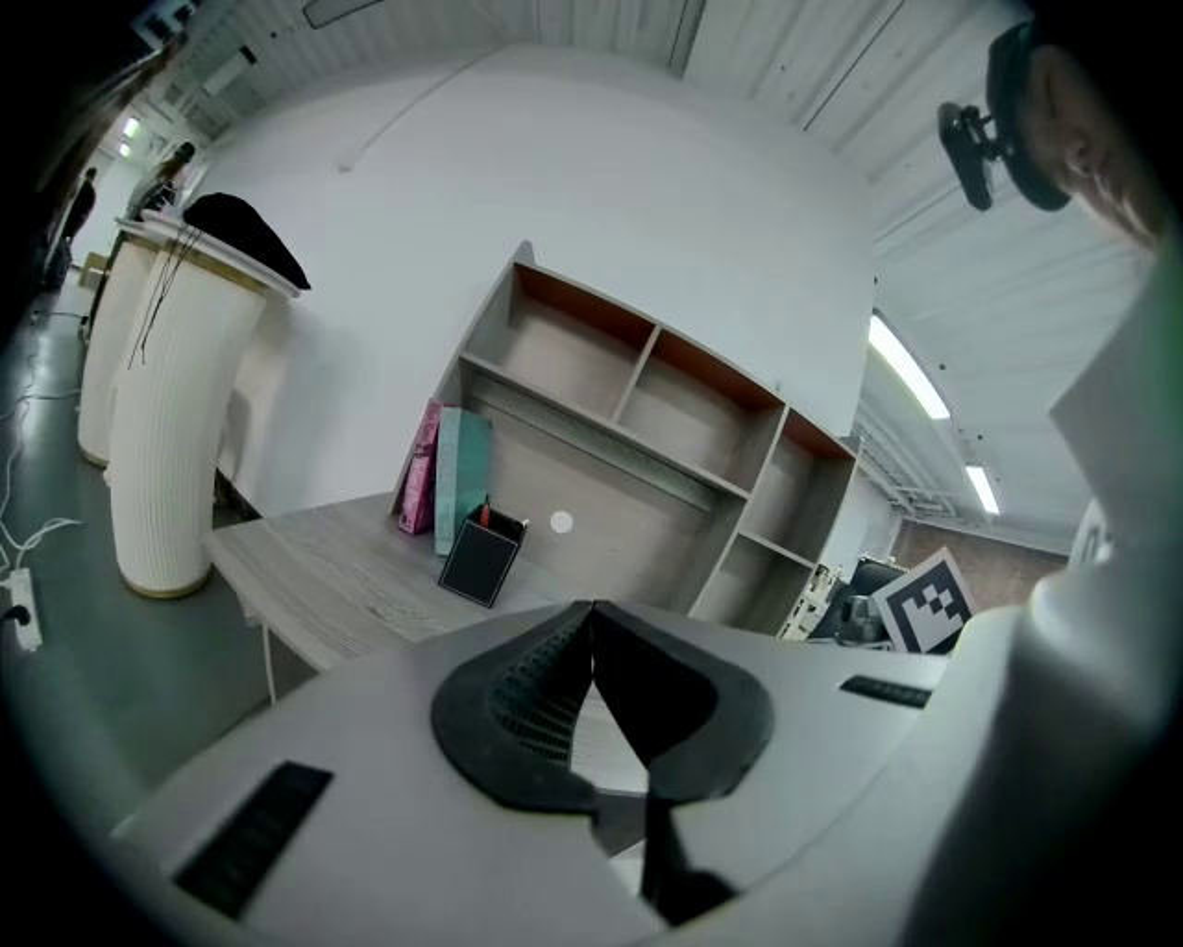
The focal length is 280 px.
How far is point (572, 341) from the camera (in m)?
0.592
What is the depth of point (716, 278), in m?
0.603
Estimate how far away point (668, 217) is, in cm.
58.8
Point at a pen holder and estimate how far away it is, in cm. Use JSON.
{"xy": [483, 553], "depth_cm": 36.5}
